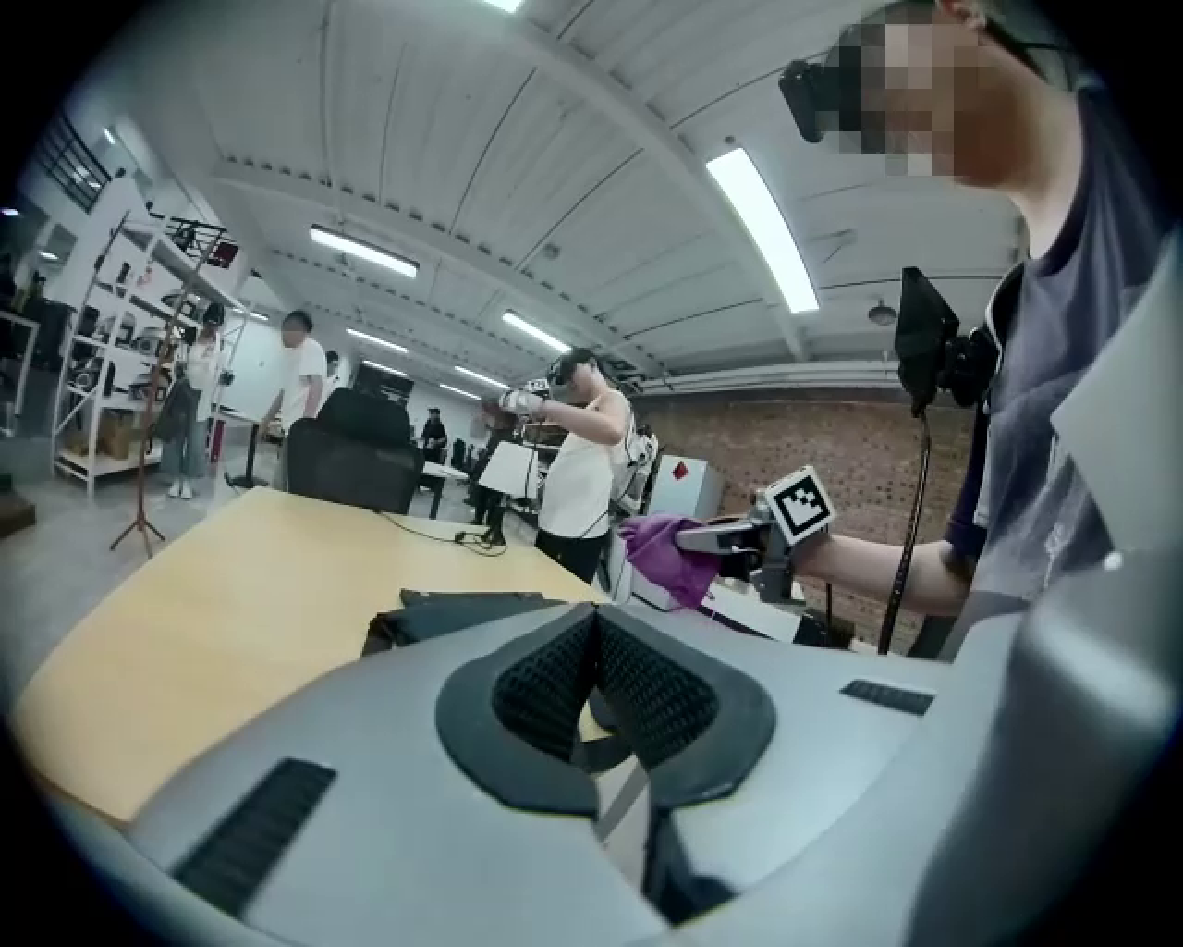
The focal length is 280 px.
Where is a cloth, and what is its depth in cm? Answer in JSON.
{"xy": [684, 574], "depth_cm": 34.4}
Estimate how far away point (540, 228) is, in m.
1.838
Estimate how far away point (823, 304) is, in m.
1.672
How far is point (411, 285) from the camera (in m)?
2.895
